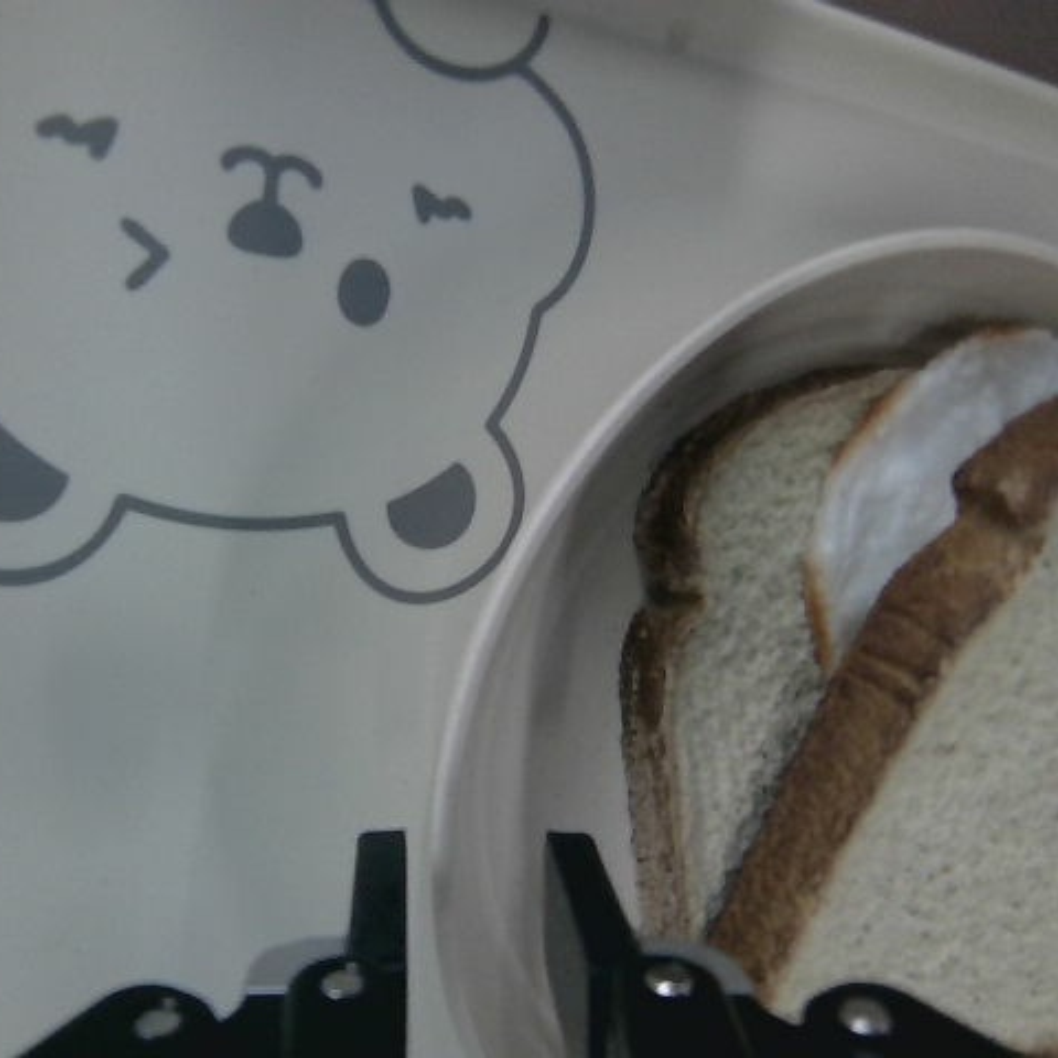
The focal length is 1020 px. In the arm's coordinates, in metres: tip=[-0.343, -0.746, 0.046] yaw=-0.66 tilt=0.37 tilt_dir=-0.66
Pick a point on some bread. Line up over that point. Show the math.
Bread: pixel (984, 838)
Going straight down, the gripper lands at: (421, 845)
Offset right in the image ≈ 0.106 m
Offset up in the image ≈ -0.008 m
Image right, in the arm's axes = (cos(yaw), sin(yaw)) = (cos(-0.66), sin(-0.66)) = (0.790, -0.613)
Image up, in the arm's axes = (-sin(yaw), cos(yaw)) = (0.613, 0.790)
Move = offset right * image right + offset up * image up = 0.106 * (0.790, -0.613) + (-0.008) * (0.613, 0.790) = (0.079, -0.071) m
New position = tip + move = (-0.343, -0.746) + (0.079, -0.071) = (-0.264, -0.817) m
Length of the move = sqrt(0.079^2 + (-0.071)^2) = 0.106 m
Lined up before moving (within 0.02 m)? 0.106 >= 0.02, so no
